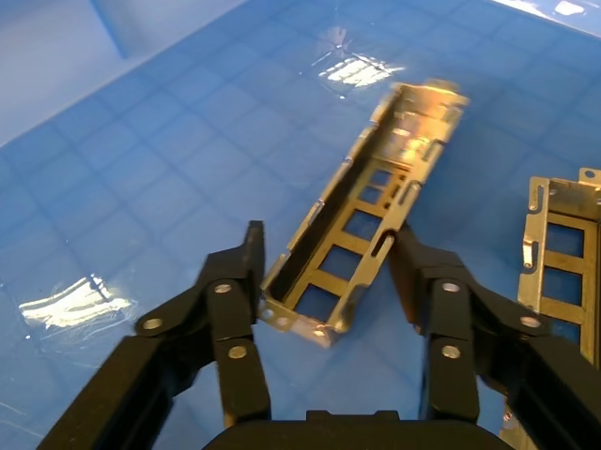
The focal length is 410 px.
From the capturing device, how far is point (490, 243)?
171 mm

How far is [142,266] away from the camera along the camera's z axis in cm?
18.5

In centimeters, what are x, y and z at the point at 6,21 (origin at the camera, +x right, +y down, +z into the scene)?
(-15.4, -10.7, 21.4)

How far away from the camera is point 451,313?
10.5cm

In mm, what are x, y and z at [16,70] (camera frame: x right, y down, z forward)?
(-158, -86, 228)

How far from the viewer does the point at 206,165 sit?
0.703 feet

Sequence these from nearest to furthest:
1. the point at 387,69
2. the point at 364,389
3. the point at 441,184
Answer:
1. the point at 364,389
2. the point at 441,184
3. the point at 387,69

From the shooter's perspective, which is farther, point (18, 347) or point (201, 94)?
point (201, 94)

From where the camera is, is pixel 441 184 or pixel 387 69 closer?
pixel 441 184

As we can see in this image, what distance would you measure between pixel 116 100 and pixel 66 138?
0.123ft

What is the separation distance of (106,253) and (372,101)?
15.8 cm

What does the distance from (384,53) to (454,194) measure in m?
0.111

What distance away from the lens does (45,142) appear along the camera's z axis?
238 millimetres

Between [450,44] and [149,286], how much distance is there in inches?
8.58

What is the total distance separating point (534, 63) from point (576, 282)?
138 mm

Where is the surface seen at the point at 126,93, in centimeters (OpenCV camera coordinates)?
(-10.8, -8.2, 25.5)

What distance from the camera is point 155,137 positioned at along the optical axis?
0.754 ft

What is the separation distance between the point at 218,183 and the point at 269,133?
0.134 feet

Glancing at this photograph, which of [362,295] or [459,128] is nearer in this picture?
[362,295]

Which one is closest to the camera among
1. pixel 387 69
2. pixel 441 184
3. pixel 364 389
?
pixel 364 389

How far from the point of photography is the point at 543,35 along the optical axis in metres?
0.241

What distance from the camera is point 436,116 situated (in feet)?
0.648

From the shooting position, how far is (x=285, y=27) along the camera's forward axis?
275 mm
